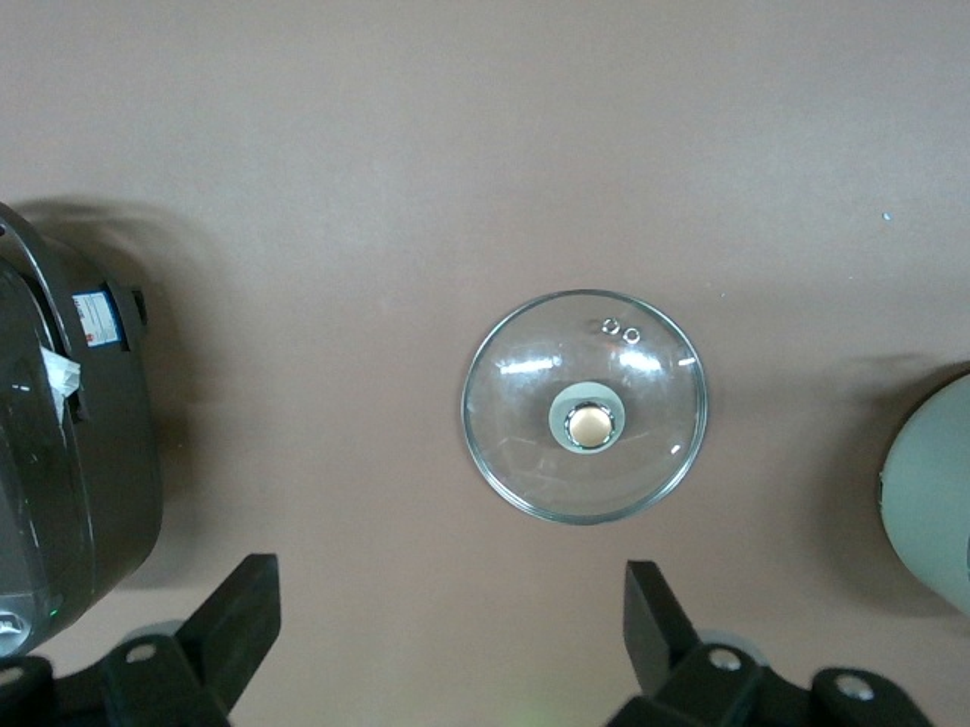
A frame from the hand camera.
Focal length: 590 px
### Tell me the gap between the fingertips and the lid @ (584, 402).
The fingertips are 0.384 meters from the lid @ (584, 402).

